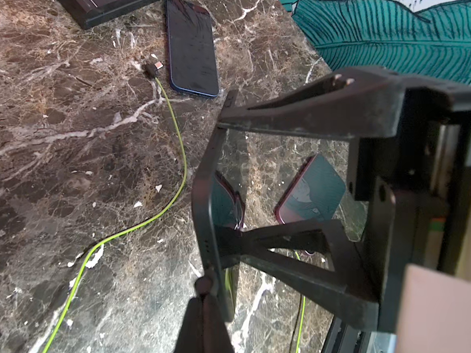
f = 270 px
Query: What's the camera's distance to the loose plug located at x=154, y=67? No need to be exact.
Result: 331 millimetres.
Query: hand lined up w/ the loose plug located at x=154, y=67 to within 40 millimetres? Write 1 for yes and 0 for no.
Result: 0
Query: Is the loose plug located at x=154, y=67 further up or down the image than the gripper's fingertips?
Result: Up.
